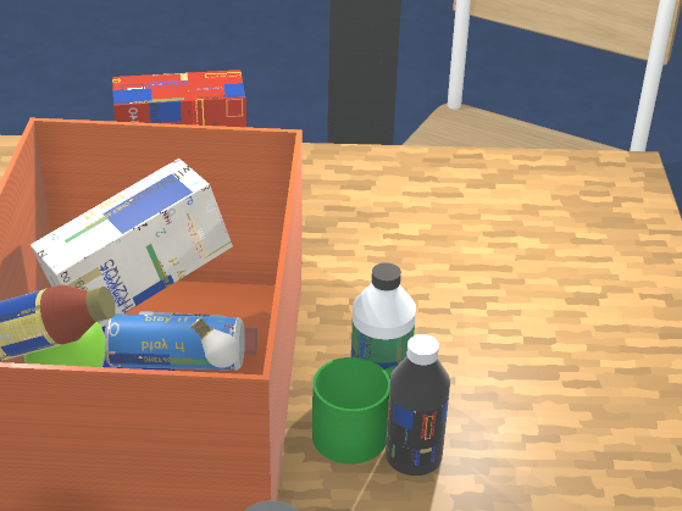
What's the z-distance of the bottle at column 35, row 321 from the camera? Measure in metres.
roughly 1.11m

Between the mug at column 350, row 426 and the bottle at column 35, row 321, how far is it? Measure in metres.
roughly 0.33m

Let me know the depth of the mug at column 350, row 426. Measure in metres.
roughly 1.24m

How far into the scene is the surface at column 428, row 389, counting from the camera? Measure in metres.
roughly 1.19m

